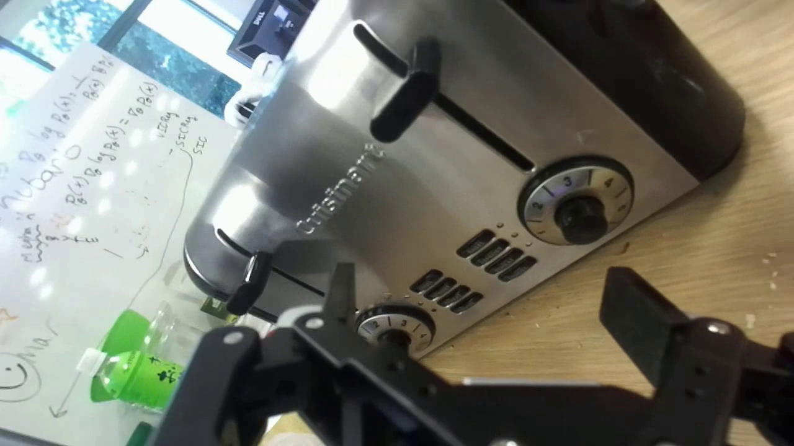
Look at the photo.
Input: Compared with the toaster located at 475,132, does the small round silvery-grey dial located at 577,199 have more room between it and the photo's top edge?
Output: Yes
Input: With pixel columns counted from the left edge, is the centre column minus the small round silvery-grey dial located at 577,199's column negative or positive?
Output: Negative
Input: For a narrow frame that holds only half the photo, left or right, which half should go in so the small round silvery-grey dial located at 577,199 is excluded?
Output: Left
